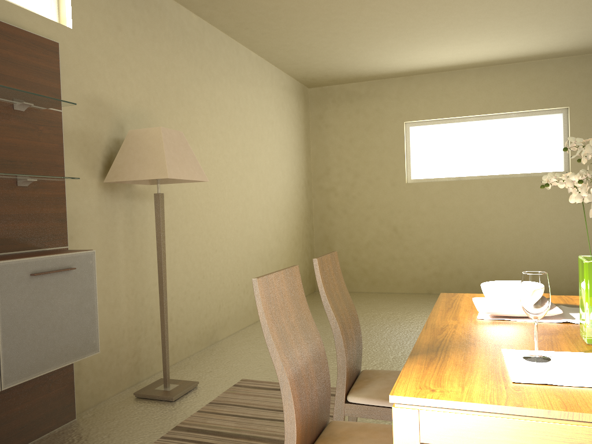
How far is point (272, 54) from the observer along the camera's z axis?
5.84m

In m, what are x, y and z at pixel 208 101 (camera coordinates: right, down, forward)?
(-0.81, -1.12, 4.77)

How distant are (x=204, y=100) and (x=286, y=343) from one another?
356 centimetres

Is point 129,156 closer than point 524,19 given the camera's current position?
Yes

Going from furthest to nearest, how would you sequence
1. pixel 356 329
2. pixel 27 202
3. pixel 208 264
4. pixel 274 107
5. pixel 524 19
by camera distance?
pixel 274 107 > pixel 524 19 > pixel 208 264 > pixel 27 202 > pixel 356 329

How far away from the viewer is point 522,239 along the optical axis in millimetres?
6594

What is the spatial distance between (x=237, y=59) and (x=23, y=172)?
306cm

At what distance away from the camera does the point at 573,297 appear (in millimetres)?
2236

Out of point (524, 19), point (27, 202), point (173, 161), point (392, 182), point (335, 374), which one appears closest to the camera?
point (27, 202)

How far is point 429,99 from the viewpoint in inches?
273

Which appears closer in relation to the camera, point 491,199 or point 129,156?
point 129,156

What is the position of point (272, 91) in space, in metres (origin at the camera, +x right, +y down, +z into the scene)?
(-0.29, -1.59, 6.21)

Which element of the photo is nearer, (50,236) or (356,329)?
(356,329)

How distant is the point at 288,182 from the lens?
261 inches

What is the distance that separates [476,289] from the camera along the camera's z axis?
22.4 feet

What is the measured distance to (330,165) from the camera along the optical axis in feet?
24.4

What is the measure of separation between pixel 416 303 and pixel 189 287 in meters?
3.18

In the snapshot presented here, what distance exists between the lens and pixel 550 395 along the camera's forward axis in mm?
1119

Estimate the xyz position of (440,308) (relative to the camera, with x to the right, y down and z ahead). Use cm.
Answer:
(59, 35, 210)

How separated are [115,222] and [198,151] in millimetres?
1268

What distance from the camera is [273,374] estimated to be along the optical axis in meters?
3.81

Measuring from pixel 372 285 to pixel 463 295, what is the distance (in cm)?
495

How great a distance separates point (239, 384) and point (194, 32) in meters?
3.03
